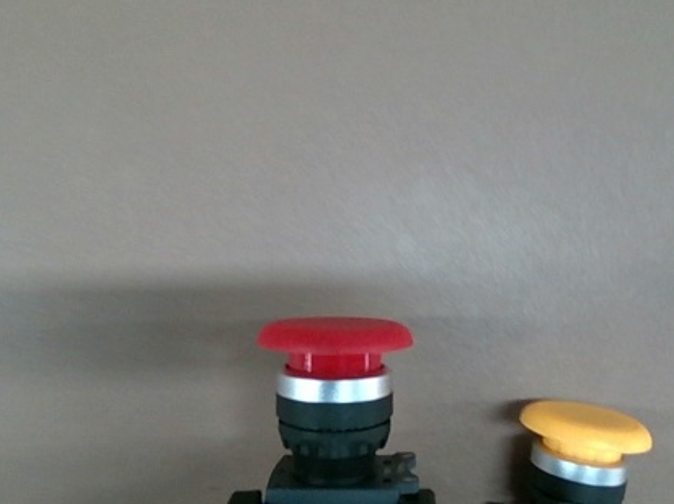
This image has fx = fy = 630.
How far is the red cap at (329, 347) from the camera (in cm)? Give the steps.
Real size: about 3.5 cm
Endpoints: (265, 347), (405, 347)
Size in pixels = 405 - 265 = 140 px
Distance = focal length * real size / size in pixels = 630 * 3.5 / 140 = 15.8 cm
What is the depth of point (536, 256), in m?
0.21
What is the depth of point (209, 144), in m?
0.20
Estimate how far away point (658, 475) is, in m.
0.21
